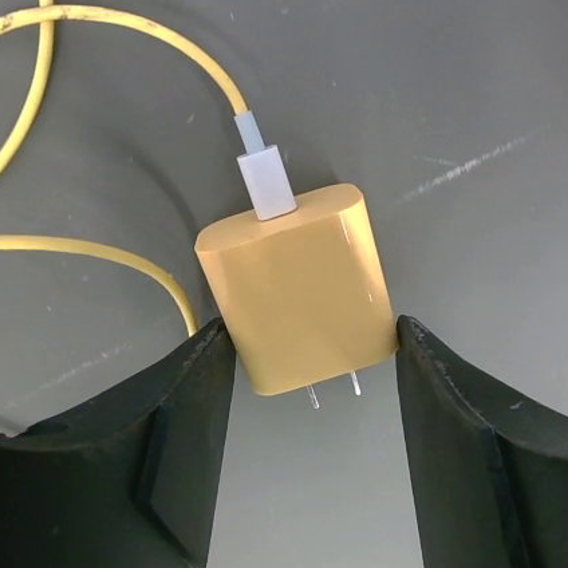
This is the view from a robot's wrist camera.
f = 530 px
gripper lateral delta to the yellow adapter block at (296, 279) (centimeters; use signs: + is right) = -0.4
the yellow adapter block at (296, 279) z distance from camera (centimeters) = 12.5
